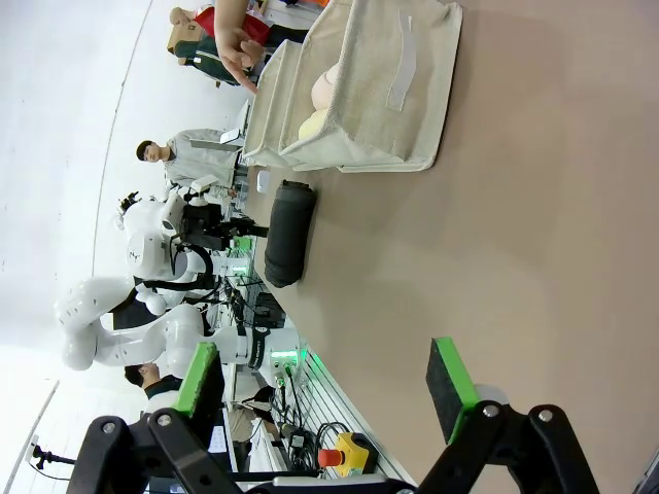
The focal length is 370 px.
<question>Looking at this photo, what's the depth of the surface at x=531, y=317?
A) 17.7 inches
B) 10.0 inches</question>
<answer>B</answer>
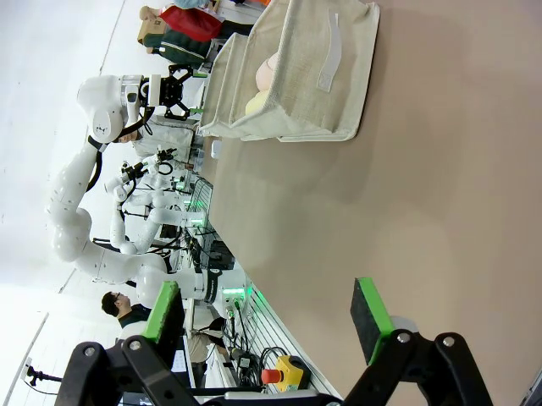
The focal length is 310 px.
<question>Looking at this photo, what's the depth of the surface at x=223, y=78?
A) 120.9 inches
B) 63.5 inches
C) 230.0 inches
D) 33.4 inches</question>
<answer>D</answer>
